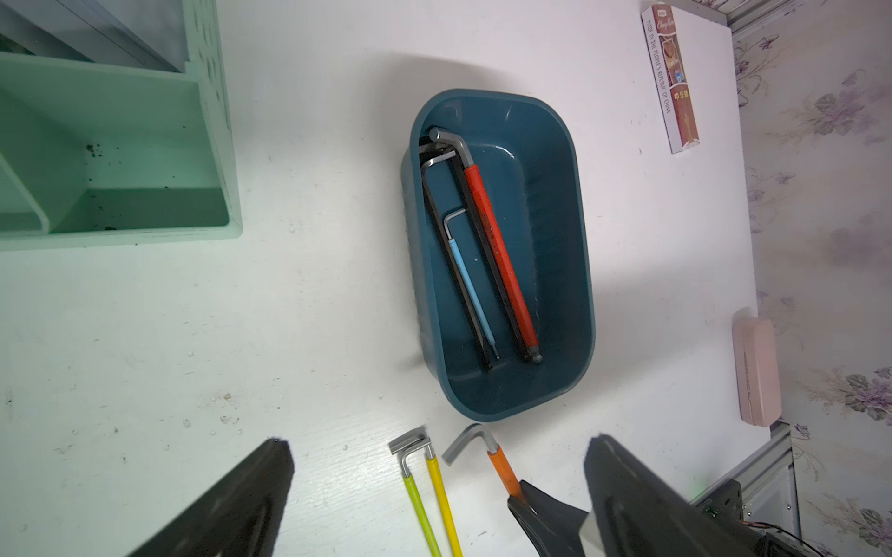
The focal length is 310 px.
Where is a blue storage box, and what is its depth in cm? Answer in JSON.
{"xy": [549, 231], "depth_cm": 32.9}
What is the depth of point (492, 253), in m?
0.32
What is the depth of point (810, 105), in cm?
53.9
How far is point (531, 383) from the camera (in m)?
0.29
